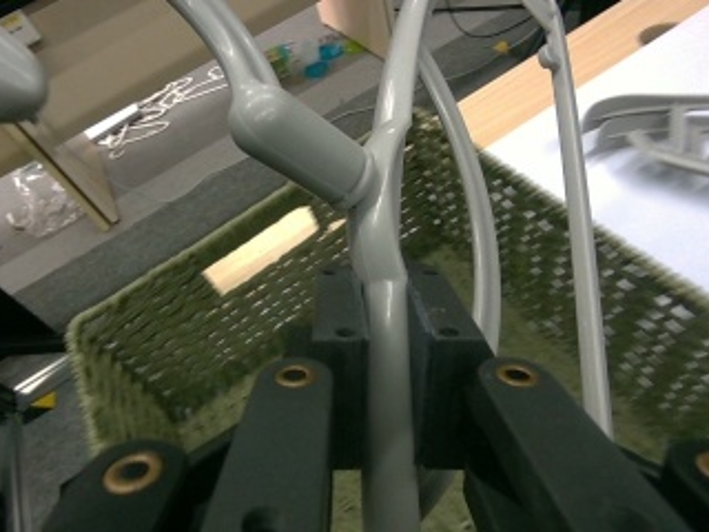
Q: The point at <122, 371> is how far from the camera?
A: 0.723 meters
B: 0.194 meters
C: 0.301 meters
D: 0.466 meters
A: C
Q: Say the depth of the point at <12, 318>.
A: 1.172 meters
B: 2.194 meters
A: A
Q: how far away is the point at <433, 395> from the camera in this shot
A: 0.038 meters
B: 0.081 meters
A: B
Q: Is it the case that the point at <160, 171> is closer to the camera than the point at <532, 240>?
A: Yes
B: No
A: B
